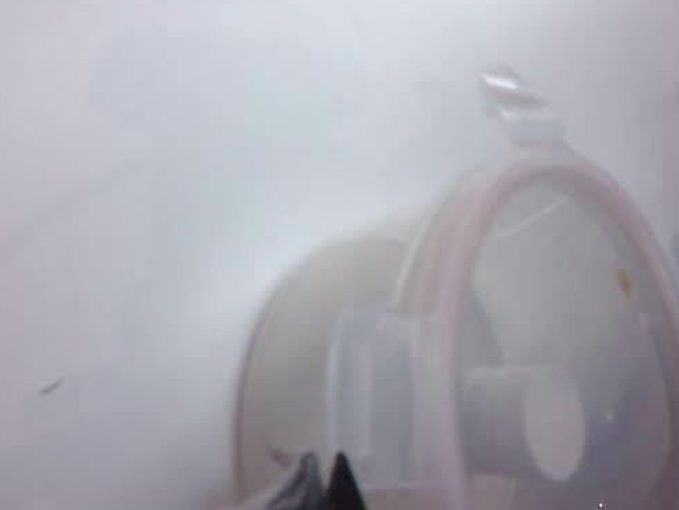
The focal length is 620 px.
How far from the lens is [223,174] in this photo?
20.3cm

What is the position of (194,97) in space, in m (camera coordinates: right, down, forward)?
(-0.046, -0.050, 0.201)

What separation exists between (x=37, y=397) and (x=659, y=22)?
0.56 metres

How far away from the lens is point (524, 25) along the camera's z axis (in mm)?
356

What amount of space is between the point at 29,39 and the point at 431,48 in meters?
0.18

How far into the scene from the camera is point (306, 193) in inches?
8.81

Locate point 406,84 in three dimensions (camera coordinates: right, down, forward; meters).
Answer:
(0.030, -0.075, 0.272)

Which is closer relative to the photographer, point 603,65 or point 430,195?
point 430,195

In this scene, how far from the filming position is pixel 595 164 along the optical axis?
0.39m

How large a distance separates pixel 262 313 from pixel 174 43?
0.294 feet

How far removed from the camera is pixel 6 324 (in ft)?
0.51

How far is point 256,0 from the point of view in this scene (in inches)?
8.82

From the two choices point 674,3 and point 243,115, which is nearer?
point 243,115

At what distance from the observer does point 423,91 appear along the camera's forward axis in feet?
0.92

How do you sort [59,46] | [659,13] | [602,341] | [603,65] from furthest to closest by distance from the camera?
[659,13] → [603,65] → [602,341] → [59,46]

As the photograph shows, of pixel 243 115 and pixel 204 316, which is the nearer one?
pixel 204 316

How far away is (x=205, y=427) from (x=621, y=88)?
1.284ft

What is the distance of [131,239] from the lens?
18.0 centimetres

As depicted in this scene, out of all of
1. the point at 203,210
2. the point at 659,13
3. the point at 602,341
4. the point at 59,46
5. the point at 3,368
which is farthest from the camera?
the point at 659,13

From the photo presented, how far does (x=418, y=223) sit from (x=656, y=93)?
13.53 inches

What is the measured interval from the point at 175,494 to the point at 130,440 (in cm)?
2.0

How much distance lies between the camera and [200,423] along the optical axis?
0.18m

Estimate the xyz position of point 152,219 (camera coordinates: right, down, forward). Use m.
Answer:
(-0.053, -0.010, 0.184)
